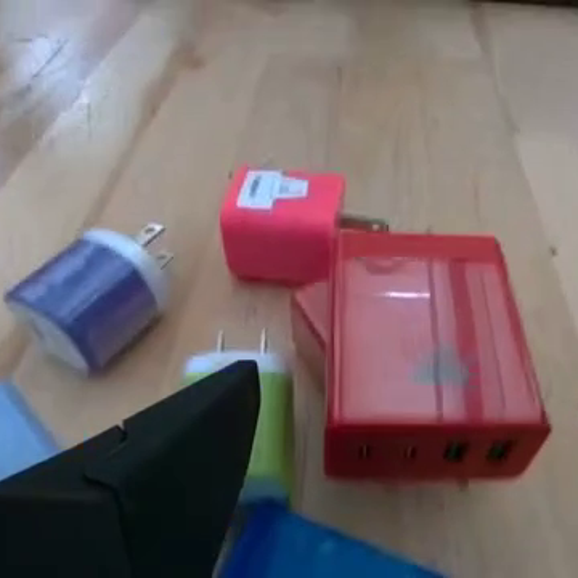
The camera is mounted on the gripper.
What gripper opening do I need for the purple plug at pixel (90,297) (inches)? I'd estimate 1.7 inches.
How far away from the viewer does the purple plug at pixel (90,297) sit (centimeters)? It's roughly 15.1 centimeters from the lens.
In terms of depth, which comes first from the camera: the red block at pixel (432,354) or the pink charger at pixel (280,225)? The red block is nearer the lens.
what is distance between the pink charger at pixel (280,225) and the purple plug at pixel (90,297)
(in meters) Somewhere around 0.062 meters.
